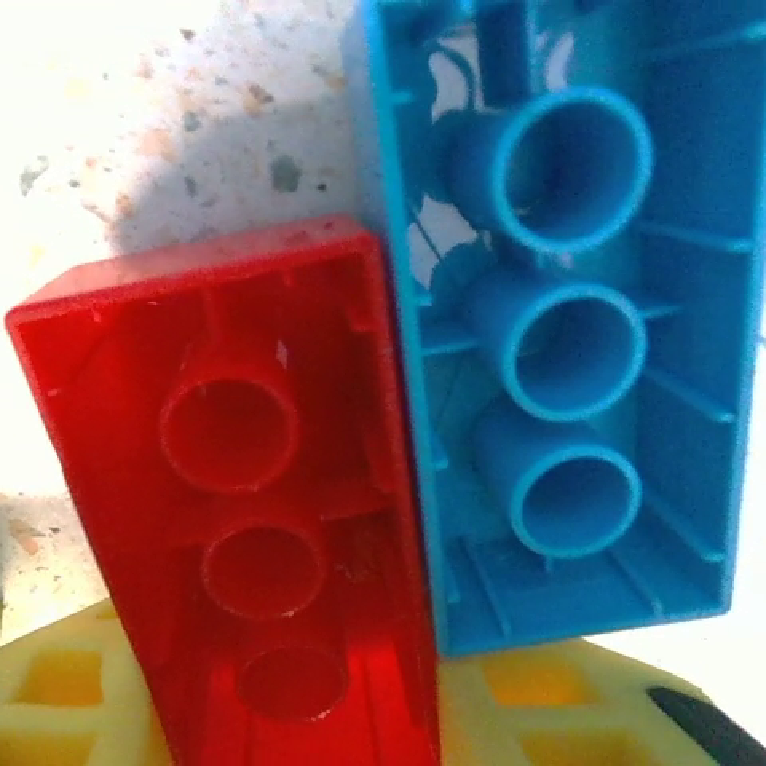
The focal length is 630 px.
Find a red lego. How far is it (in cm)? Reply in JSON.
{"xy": [323, 653], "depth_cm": 7.1}
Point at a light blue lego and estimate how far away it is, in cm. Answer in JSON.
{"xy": [568, 158], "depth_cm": 6.4}
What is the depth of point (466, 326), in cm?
6.8
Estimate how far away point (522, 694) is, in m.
0.07
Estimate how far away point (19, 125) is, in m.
0.07
